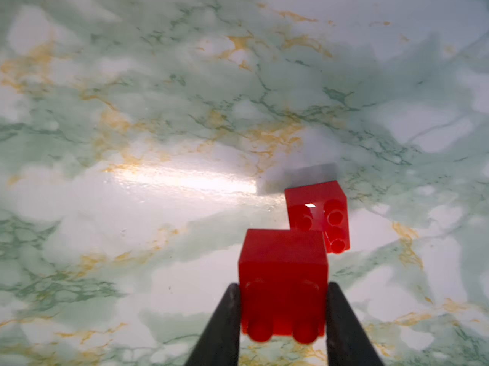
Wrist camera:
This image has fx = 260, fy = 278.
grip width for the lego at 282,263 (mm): 29
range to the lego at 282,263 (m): 0.085
